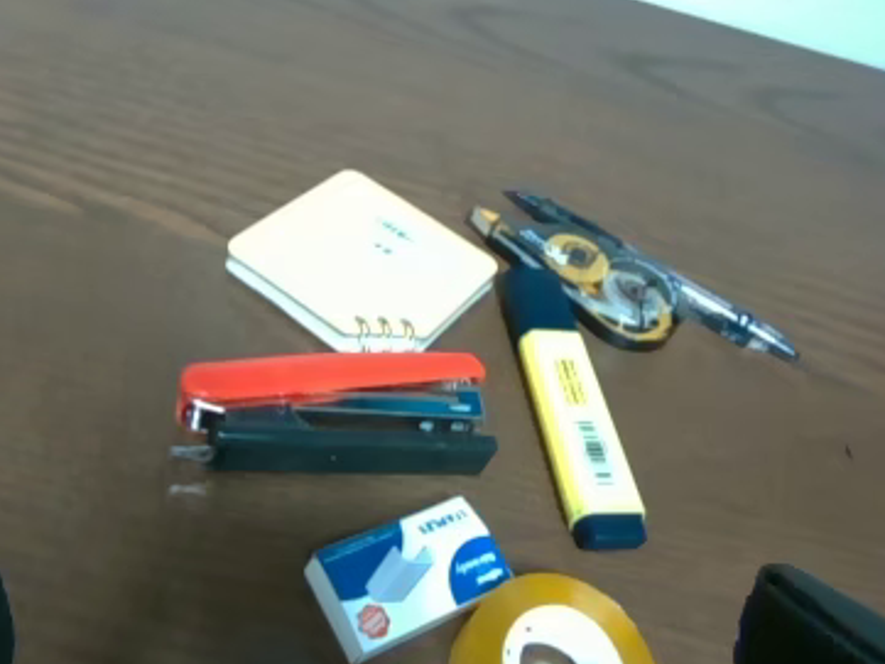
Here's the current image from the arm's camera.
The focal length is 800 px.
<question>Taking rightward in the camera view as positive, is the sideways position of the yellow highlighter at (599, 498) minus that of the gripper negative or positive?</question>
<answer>Positive</answer>
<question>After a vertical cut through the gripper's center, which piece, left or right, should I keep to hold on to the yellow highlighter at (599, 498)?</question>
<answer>Right</answer>
